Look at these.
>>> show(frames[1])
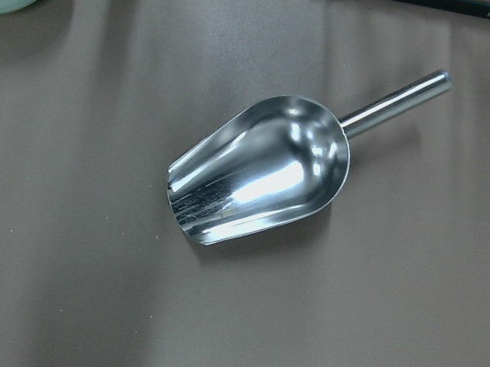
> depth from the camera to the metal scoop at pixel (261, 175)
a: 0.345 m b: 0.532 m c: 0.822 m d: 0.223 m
a
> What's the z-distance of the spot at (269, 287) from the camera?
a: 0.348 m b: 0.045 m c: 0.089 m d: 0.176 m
a
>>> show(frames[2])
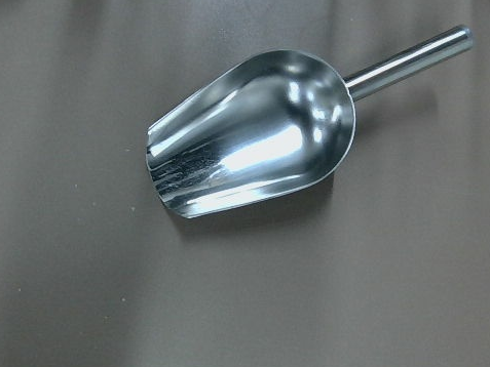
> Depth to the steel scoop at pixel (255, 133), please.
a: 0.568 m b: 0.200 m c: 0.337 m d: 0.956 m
c
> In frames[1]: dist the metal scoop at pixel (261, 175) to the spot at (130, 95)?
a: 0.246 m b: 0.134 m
b
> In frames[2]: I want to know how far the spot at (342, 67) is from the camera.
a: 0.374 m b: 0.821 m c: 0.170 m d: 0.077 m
a
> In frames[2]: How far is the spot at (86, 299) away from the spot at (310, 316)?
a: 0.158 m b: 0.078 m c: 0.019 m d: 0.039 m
a
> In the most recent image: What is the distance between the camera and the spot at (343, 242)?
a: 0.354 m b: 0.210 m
a
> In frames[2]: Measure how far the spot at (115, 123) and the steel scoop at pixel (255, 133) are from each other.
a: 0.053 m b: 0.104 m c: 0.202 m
b
